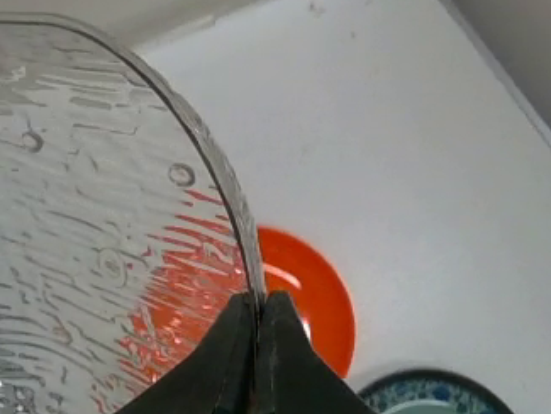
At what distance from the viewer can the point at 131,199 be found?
0.557 feet

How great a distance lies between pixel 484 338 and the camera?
492mm

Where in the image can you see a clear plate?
(65,234)

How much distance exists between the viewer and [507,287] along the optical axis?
0.509 meters

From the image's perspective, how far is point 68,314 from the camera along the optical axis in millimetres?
182

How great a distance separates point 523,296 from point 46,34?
1.434ft

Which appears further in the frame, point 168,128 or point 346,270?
point 346,270

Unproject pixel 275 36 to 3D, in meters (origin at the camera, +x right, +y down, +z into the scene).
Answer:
(0.000, -0.147, 0.582)

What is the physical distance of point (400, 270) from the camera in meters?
0.507

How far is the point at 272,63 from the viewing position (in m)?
0.571

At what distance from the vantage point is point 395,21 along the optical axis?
1.967 ft

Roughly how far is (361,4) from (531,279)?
281 mm

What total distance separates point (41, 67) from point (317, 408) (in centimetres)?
11.9

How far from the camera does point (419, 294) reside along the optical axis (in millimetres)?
501

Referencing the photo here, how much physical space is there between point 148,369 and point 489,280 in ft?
1.269

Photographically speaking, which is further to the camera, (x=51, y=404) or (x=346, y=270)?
(x=346, y=270)

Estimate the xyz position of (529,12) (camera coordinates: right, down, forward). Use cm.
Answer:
(22.7, -17.3, 59.6)

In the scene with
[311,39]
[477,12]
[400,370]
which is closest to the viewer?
[400,370]
